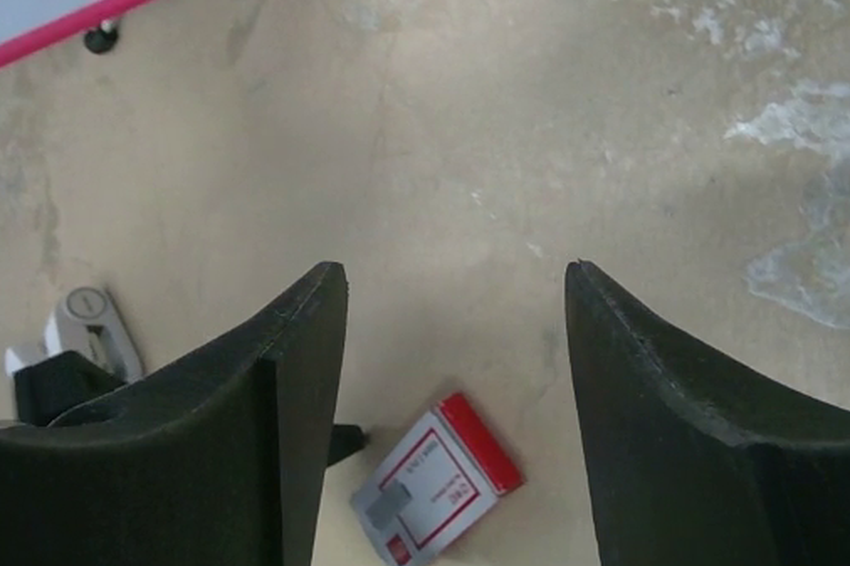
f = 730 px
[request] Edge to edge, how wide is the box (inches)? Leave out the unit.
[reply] 1.4
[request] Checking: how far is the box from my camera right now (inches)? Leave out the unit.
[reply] 9.5
